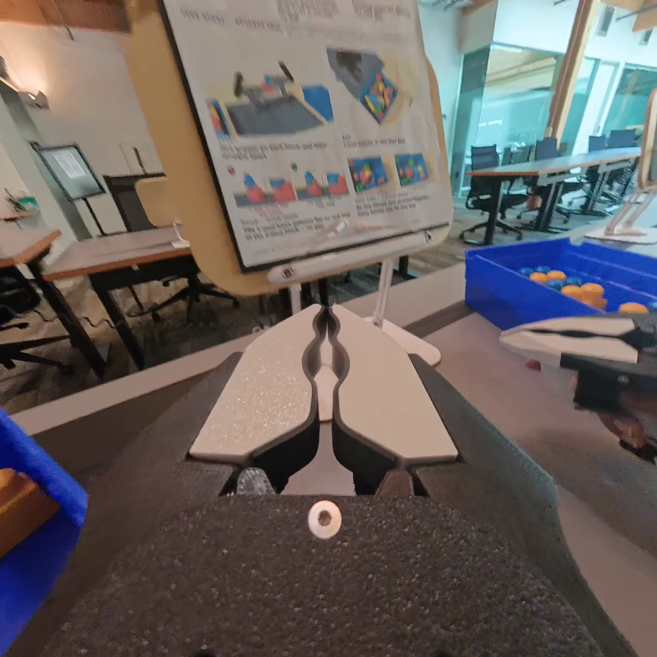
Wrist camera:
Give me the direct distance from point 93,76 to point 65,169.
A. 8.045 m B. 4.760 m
B.

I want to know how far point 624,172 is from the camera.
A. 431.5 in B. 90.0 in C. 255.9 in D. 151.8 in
D.

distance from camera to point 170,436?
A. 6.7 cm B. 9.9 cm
A.

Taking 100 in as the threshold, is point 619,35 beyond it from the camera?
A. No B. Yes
B.

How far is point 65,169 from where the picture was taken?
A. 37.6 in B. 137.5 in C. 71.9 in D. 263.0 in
C.

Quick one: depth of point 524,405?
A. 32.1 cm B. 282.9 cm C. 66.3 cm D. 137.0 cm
A.

